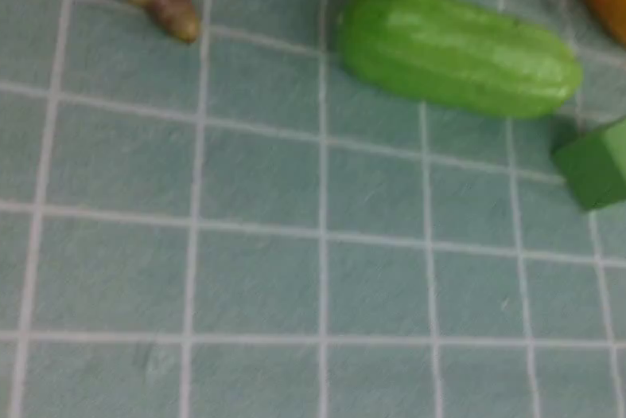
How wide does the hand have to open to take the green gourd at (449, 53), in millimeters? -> 45 mm.
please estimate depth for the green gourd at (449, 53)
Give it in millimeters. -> 297 mm.
